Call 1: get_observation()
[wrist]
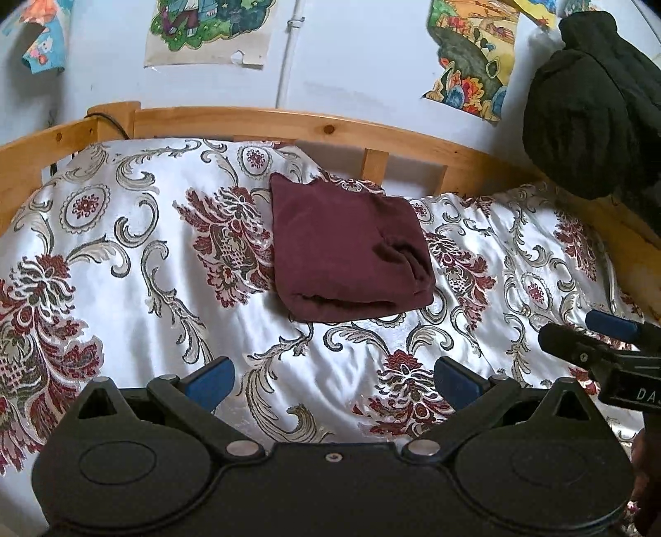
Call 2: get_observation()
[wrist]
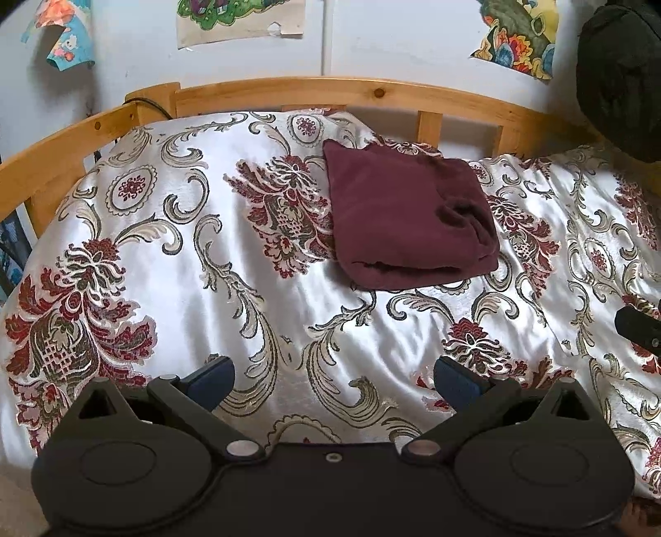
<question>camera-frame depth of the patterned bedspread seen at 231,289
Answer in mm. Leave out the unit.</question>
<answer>253</answer>
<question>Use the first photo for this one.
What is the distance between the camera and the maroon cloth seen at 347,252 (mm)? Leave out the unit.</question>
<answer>373</answer>
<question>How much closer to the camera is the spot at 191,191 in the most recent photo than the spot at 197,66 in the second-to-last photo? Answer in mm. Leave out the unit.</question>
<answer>164</answer>
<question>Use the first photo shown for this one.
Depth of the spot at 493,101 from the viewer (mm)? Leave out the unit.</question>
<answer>599</answer>
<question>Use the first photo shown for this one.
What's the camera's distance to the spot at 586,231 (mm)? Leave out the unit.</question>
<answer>526</answer>
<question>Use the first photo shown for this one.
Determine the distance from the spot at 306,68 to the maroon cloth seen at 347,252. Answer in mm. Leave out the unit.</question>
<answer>421</answer>
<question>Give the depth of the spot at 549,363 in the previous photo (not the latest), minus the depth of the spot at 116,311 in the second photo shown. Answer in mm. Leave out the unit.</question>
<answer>146</answer>
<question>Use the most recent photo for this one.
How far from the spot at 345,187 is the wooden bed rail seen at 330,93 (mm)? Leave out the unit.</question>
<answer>227</answer>
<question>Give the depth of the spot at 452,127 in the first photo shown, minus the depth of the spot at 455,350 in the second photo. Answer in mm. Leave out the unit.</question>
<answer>348</answer>
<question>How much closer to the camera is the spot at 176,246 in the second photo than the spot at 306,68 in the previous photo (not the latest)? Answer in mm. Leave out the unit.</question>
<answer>253</answer>
